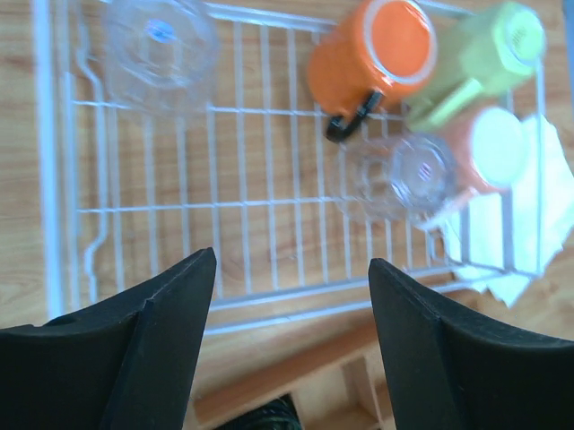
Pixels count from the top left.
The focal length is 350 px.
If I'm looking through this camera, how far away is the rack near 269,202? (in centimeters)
About 37.1 centimeters
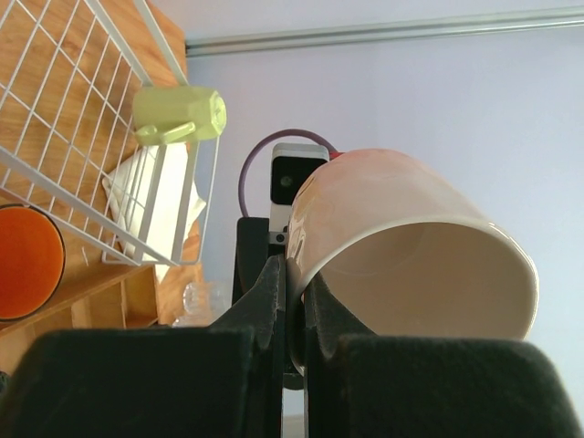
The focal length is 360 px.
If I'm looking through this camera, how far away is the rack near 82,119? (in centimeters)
About 45.3 centimeters
